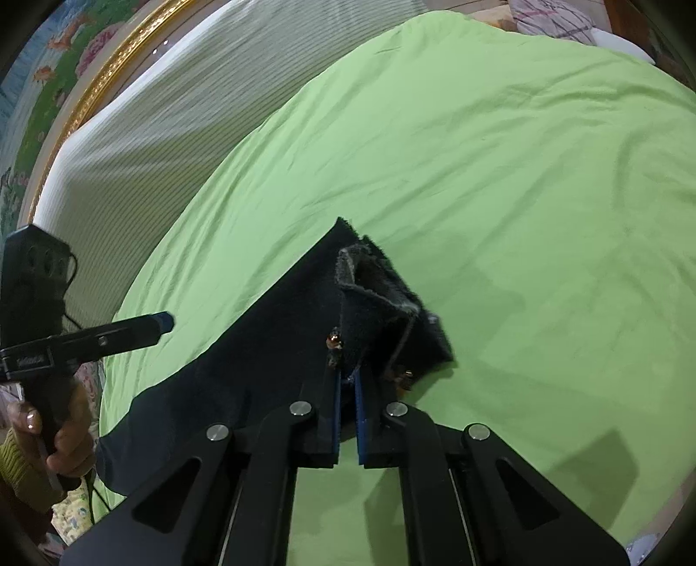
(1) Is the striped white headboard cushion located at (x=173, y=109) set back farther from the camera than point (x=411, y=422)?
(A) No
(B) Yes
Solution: B
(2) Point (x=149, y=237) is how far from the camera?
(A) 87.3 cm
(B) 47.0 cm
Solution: B
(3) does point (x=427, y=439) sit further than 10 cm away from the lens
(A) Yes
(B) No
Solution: B
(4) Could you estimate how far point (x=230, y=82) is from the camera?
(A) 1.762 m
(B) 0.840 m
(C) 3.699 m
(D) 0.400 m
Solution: D
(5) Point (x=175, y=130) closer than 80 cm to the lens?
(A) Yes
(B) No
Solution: A
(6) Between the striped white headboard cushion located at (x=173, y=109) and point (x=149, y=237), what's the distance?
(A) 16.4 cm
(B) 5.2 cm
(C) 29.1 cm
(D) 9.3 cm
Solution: C
